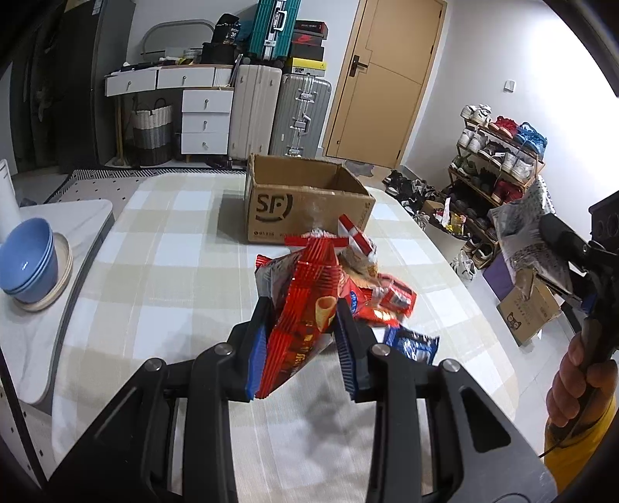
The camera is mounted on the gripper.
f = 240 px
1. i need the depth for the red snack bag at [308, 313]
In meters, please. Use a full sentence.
Measured from the camera, the red snack bag at [308, 313] is 0.108 meters away.
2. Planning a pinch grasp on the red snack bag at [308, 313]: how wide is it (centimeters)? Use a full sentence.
The real-world width of the red snack bag at [308, 313] is close to 2.3 centimeters.
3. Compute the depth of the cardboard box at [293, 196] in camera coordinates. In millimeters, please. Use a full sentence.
The estimated depth of the cardboard box at [293, 196] from the camera is 421 millimeters.
